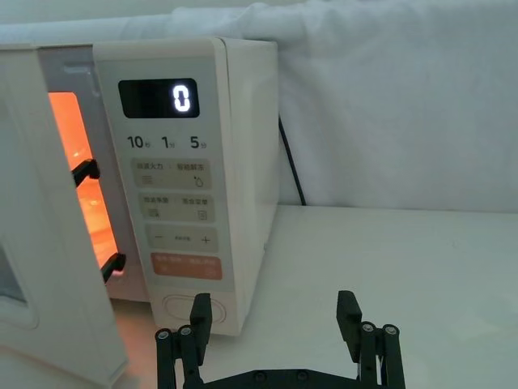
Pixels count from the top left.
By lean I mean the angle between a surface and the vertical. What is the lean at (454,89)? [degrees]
Around 0°.
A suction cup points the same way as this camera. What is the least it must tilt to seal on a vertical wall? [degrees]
Around 26°.
